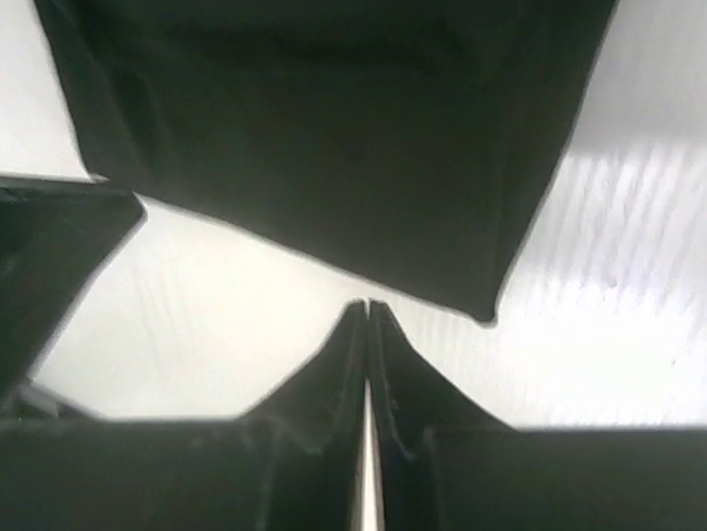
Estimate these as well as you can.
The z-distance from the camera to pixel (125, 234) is 19 centimeters.
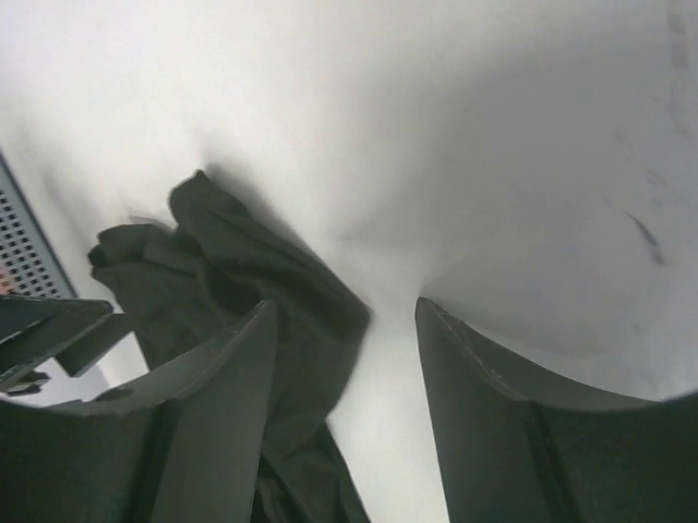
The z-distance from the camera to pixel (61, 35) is 29 centimeters.
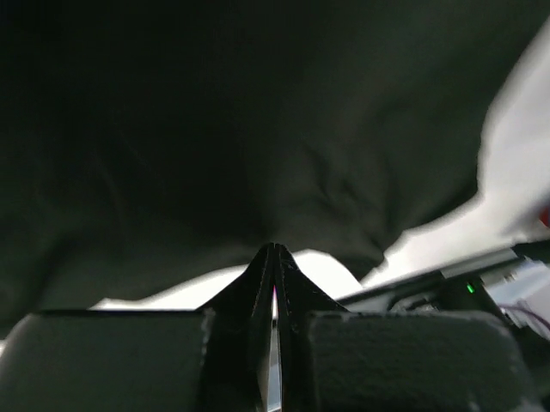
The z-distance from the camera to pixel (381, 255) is 24 centimeters.
